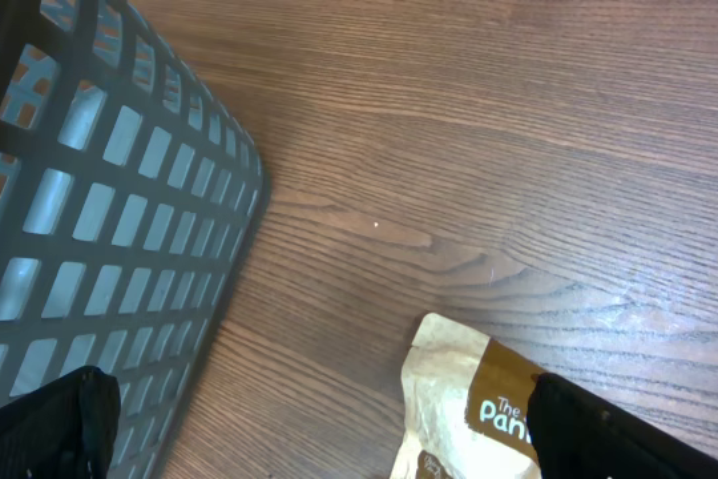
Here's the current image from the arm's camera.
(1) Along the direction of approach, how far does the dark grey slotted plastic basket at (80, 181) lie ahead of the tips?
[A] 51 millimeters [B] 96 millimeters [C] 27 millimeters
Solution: [B] 96 millimeters
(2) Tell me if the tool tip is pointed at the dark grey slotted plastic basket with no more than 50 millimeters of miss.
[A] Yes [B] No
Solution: [B] No
